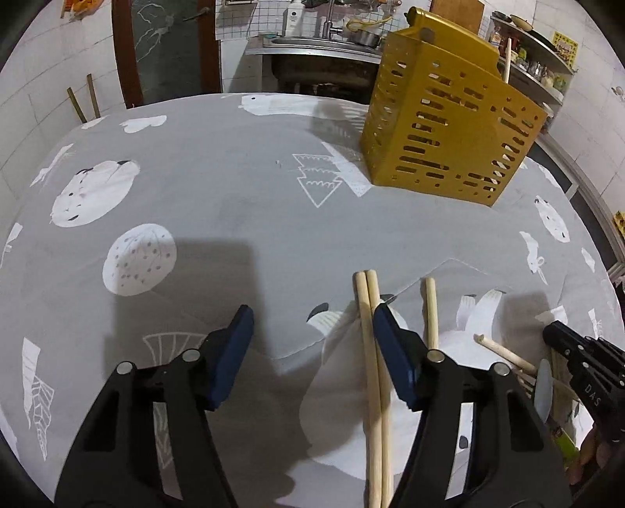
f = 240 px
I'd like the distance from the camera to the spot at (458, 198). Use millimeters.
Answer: Looks like 206 mm.
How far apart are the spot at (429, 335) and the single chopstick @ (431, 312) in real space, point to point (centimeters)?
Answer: Around 1.4 cm, point to point.
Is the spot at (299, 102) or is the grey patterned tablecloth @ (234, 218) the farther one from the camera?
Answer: The spot at (299, 102) is farther.
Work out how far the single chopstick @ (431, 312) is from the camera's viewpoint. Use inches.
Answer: Maybe 5.2 in.
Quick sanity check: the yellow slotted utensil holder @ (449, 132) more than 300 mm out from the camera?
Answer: No
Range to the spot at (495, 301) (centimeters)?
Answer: 14.3 cm from the camera.
